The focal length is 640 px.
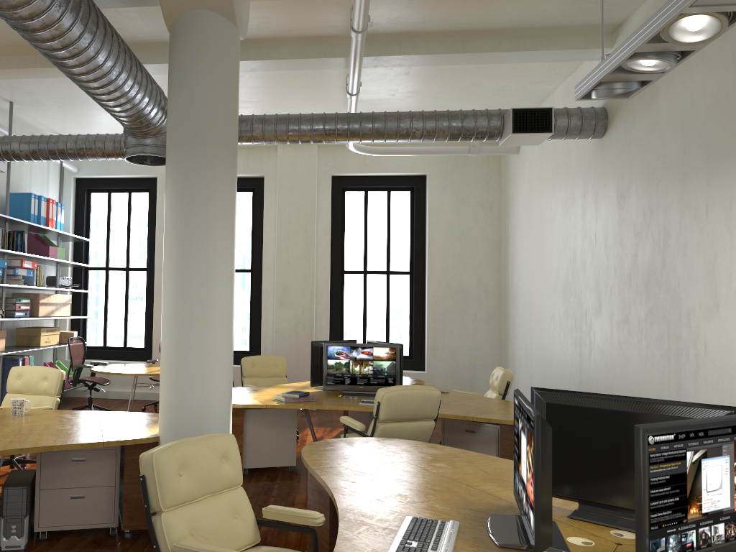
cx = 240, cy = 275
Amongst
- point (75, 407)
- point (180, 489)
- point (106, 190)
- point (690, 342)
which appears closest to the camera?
point (180, 489)

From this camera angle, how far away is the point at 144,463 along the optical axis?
2850 millimetres

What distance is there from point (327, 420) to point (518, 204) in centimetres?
428

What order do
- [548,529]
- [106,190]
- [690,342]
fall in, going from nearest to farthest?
1. [548,529]
2. [690,342]
3. [106,190]

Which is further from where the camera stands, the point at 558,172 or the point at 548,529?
the point at 558,172

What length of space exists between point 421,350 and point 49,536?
7.61 meters

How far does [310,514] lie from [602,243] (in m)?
5.05

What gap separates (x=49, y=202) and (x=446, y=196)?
641 cm

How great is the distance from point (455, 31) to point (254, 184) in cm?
532

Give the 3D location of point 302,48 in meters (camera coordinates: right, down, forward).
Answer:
(0.65, -2.41, 6.74)

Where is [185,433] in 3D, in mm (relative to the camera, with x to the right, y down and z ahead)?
(-369, 1057, 4290)

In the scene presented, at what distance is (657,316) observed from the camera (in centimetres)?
537

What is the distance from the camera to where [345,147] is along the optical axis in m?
10.9

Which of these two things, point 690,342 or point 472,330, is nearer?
point 690,342

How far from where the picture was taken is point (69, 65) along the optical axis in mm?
4495

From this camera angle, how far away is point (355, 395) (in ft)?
21.9

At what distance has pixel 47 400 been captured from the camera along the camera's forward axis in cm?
619

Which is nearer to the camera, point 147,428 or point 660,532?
point 660,532

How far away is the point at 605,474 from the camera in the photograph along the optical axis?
283cm

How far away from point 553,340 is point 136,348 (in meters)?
6.82

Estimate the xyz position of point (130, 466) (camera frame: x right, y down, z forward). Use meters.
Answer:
(-0.77, 1.33, 4.48)

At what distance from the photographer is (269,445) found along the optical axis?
6336 millimetres

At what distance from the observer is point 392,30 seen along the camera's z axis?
6352 millimetres
